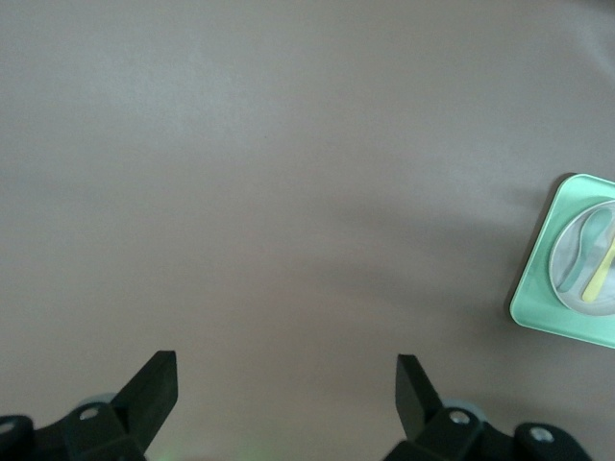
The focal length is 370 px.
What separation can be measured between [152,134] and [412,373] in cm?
53.0

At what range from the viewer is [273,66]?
53.4cm

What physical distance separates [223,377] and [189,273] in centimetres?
19.1

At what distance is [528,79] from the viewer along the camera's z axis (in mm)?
556

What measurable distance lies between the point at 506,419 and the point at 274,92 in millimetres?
696

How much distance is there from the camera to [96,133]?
54.0 centimetres

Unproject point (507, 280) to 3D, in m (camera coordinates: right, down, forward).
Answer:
(0.331, 0.078, 0.620)

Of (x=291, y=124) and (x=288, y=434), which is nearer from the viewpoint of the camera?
(x=291, y=124)

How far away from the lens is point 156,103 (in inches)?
21.08

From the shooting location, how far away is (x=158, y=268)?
23.06 inches

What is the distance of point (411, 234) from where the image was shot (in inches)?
23.46

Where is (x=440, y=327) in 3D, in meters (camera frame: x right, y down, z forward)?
(0.221, 0.159, 0.631)

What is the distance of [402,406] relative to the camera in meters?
0.14

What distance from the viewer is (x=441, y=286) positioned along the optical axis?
616 millimetres

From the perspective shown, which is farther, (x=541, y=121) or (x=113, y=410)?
(x=541, y=121)

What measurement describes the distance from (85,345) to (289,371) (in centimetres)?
34.0

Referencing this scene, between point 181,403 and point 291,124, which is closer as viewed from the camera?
point 291,124

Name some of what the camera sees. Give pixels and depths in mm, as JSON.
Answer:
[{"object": "tray", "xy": [533, 299], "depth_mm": 623}]
